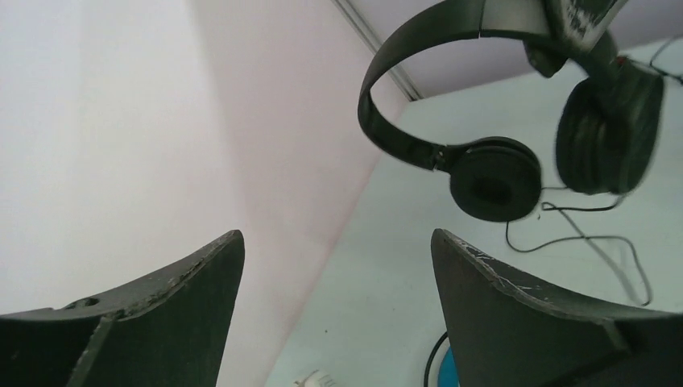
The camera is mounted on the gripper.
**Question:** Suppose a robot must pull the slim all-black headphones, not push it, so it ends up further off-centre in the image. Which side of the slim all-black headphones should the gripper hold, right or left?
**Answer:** Right.

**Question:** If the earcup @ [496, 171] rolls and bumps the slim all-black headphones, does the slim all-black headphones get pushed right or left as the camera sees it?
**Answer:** Right.

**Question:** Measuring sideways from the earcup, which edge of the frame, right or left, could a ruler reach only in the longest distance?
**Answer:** Left.

